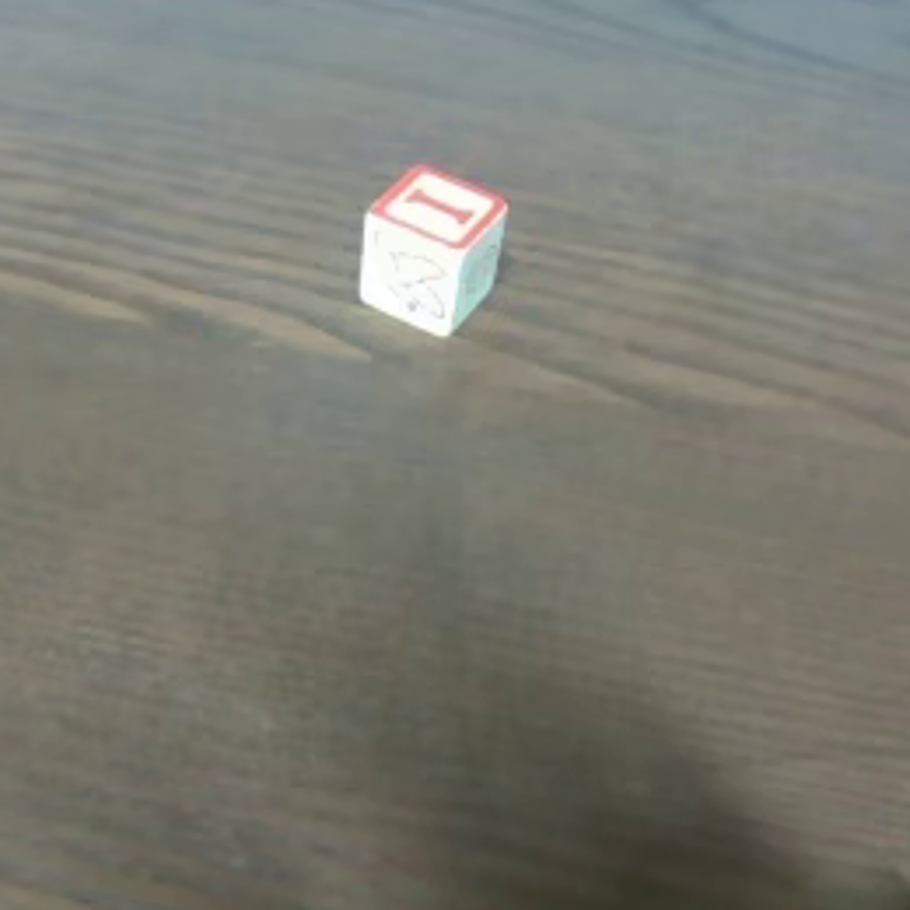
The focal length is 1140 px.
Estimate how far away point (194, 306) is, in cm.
31.7
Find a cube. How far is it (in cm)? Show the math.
Pixel: (439, 218)
Endpoints: (403, 318), (456, 181)
Size in pixels = √((456 − 403)² + (318 − 181)²) = 147 px
True size ≈ 4.0 cm
Depth = focal length × true size / size in pixels = 1140 × 4.0 / 147 = 31.0 cm
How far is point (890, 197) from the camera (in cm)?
39.1
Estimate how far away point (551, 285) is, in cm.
34.0
